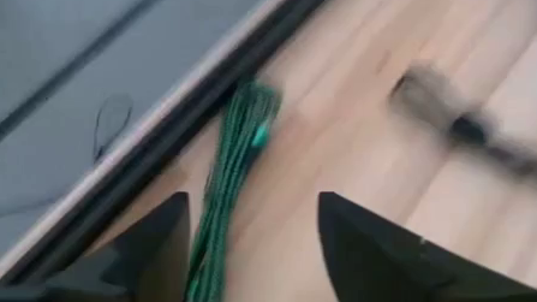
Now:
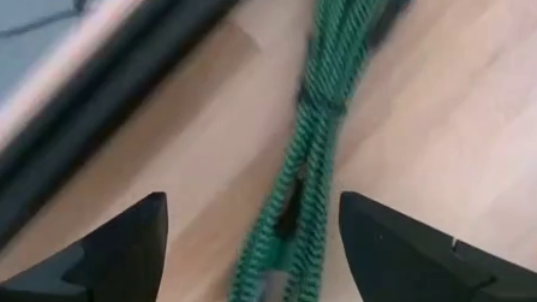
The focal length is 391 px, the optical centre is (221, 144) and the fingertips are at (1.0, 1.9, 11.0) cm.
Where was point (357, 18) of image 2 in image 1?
[235, 159]
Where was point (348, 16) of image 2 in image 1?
[231, 158]
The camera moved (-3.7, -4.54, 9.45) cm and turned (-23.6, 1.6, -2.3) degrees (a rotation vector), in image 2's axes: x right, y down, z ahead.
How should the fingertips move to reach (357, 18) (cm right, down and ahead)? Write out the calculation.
Match in image 1: (235, 159)
Lens distortion: small
Corrected for the turn = (235, 159) rotated by (23.6, -1.6, 2.3) degrees = (227, -9)
Shift in x = 227 - 357 = -130 px
Pixels from centre = 227 - 221 = 6 px
Depth = (focal length * move right - pixels from centre * move ahead) / shift = (391 * (-3.7) - 6 * 9.45) / (-130) = (-1446.7 - 56.7) / (-130) = -1503.4 / (-130) = 11.6 cm
Right of the camera = (x - centre x) * depth / focal length = (357 - 221) * 11.6 / 391 = 4.0 cm
Down from the camera = (y - centre y) * depth / focal length = (18 - 144) * 11.6 / 391 = -3.7 cm
From the fingertips = (right, down, depth) - fingertips = (4.0, -3.7, 11.6) - (1.0, 1.9, 11.0) = (3.0, -5.6, 0.6) cm
Between the fingers? no
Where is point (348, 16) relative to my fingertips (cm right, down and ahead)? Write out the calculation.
Match in image 1: (231, 158)
Lens distortion: small
Corrected for the turn = (231, 158) rotated by (23.6, -1.6, 2.3) degrees = (223, -10)
Shift in x = 223 - 348 = -125 px
Pixels from centre = 223 - 221 = 2 px
Depth = (focal length * move right - pixels from centre * move ahead) / shift = (391 * (-3.7) - 2 * 9.45) / (-125) = (-1446.7 - 18.9) / (-125) = -1465.6 / (-125) = 11.7 cm
Right of the camera = (x - centre x) * depth / focal length = (348 - 221) * 11.7 / 391 = 3.8 cm
Down from the camera = (y - centre y) * depth / focal length = (16 - 144) * 11.7 / 391 = -3.8 cm
From the fingertips = (right, down, depth) - fingertips = (3.8, -3.8, 11.7) - (1.0, 1.9, 11.0) = (2.8, -5.7, 0.7) cm
Between the fingers? no
